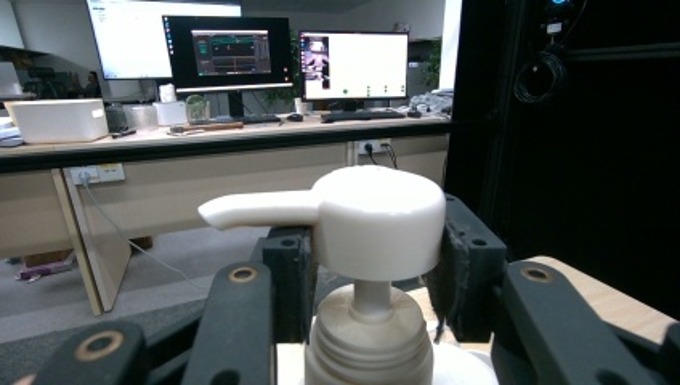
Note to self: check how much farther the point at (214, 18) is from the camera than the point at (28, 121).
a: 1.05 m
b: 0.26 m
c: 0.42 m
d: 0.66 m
c
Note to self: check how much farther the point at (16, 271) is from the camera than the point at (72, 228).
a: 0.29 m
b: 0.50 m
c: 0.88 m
b
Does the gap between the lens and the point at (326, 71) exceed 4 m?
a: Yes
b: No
b
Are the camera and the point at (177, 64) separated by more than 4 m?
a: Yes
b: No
b
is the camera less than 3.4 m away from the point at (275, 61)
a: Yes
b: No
a
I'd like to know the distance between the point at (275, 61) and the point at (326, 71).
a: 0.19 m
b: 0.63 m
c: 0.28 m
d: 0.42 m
c
